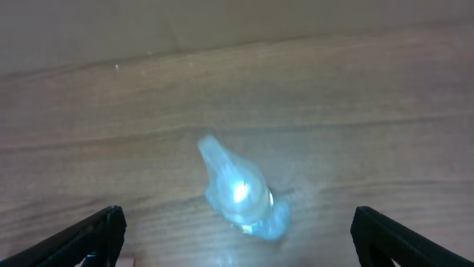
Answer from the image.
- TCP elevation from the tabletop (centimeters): 21.4
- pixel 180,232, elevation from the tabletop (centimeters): 0.0
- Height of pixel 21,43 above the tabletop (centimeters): 6.6
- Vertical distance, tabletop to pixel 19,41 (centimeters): 7.0
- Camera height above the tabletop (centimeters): 31.4
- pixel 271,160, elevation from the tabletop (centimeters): 0.0
